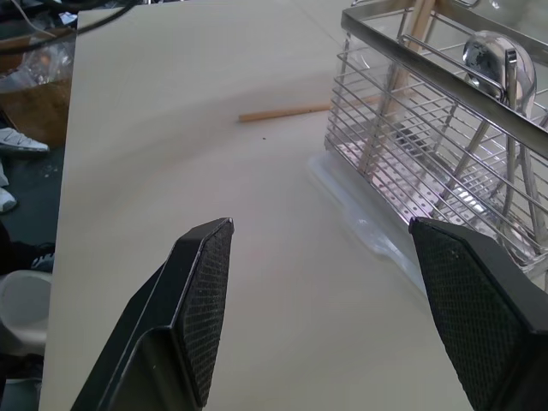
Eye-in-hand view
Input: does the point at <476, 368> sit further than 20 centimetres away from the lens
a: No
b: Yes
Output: a
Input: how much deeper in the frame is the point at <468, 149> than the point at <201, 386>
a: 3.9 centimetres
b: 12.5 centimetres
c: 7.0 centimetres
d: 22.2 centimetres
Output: b
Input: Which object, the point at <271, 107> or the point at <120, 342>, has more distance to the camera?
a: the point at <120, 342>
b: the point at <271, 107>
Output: b
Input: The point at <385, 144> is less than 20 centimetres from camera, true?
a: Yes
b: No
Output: b
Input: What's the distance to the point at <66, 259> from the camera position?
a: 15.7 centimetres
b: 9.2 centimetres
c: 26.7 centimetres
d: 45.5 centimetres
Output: c
